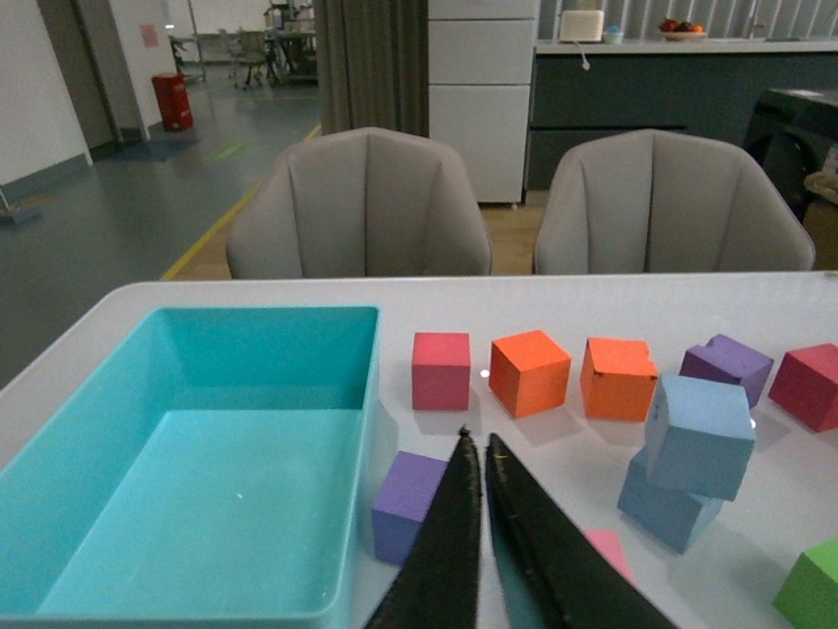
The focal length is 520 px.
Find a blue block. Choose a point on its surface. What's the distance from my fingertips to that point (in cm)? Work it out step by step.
Where the fingertips would meet: pixel (464, 432), depth ≈ 10.2 cm
Blue block: pixel (699, 431), depth ≈ 34.8 cm
Ahead = object depth - fingertip depth = 34.8 - 10.2 = 24.6 cm
Right of the fingertips ≈ 17.9 cm
Down from the fingertips ≈ 5.2 cm
Total distance = sqrt(ahead^2 + right^2 + down^2) = sqrt(24.6^2 + 17.9^2 + 5.2^2) = 30.9 cm
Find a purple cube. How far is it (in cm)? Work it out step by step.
Position in the image: (409, 490)
Edges: (378, 558), (422, 456)
Size in the image = sqrt((422 - 378)^2 + (558 - 456)^2) = 111 px
True size ≈ 8.0 cm
Distance = focal length * true size / size in the image = 520 * 8.0 / 111 = 37.5 cm
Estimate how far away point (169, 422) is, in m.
0.53
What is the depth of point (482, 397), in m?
0.57
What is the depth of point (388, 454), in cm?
49.8
